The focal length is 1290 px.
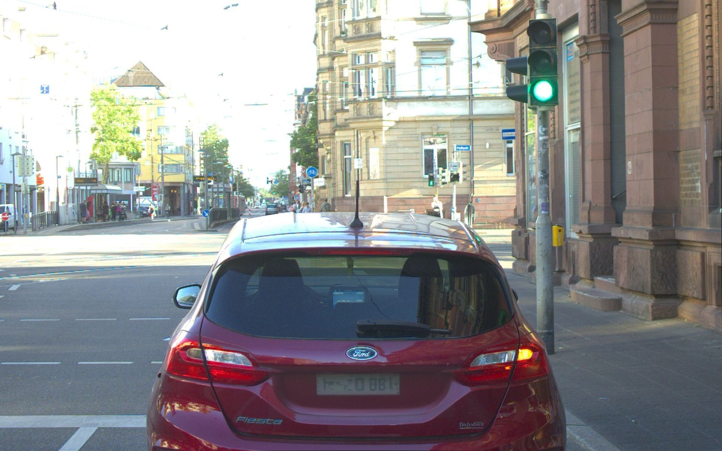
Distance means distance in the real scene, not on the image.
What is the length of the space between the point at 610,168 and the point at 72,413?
9.69 m

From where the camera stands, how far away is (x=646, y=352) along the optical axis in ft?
40.3

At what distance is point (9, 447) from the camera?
809cm

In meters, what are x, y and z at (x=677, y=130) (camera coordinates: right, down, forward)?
(3.54, -1.00, 14.31)

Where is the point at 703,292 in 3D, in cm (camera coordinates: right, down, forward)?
(366, 76, 1366)

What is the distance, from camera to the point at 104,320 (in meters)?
16.3

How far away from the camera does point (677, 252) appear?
46.8 ft

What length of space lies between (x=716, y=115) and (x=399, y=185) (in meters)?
49.3

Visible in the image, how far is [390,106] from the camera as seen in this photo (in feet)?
204

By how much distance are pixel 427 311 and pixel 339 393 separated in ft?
1.45

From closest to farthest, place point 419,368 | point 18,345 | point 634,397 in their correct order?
1. point 419,368
2. point 634,397
3. point 18,345

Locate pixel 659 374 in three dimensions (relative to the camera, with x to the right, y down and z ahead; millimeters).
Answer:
(2484, 1263, 10657)

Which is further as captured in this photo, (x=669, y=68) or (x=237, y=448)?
(x=669, y=68)

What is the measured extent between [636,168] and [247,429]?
1324cm

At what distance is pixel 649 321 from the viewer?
14.6m

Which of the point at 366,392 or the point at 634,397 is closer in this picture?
the point at 366,392

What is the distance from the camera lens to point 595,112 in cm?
1761

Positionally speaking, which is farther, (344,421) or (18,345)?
(18,345)

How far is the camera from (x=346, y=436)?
466 cm

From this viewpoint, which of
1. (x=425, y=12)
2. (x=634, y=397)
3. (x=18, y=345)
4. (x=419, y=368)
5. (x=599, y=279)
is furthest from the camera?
(x=425, y=12)

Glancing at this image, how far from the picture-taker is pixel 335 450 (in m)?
4.65

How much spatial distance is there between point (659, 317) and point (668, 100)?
2405mm

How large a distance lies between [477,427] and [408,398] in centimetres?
27
